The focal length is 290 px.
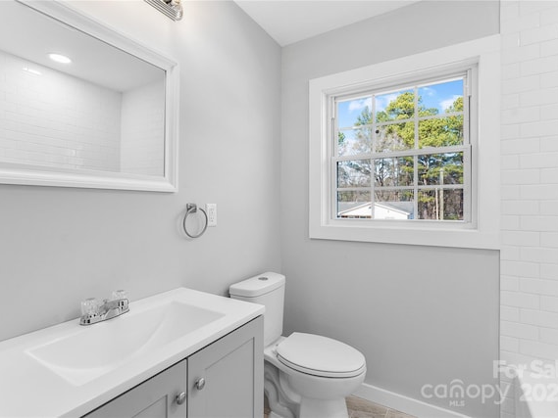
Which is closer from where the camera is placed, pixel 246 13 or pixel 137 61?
pixel 137 61

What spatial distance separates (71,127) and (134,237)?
47cm

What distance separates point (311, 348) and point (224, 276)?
637mm

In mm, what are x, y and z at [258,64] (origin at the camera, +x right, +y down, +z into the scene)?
(-141, -1007, 2007)

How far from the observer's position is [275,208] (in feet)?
7.18

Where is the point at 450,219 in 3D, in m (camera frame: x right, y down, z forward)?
(1.05, 0.07, 1.76)

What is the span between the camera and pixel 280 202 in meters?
2.26

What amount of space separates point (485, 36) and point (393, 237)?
1214 millimetres

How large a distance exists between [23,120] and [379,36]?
194 centimetres

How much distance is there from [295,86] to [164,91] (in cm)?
116

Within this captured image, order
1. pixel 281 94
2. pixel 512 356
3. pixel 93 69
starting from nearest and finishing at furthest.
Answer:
pixel 93 69
pixel 512 356
pixel 281 94

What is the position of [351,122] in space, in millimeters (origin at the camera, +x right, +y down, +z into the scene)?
(534, -633, 2118)

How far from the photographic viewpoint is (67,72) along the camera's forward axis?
1.00 metres

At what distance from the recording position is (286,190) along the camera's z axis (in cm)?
223

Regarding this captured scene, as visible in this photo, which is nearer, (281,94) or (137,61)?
(137,61)

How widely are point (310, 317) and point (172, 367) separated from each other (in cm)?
147

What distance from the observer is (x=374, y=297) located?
1890 millimetres

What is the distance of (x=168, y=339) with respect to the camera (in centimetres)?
111

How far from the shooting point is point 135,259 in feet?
4.00

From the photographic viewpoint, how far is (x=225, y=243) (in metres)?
1.70

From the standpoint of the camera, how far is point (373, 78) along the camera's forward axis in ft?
6.21

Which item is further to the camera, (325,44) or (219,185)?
(325,44)

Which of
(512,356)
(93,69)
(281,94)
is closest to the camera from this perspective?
(93,69)
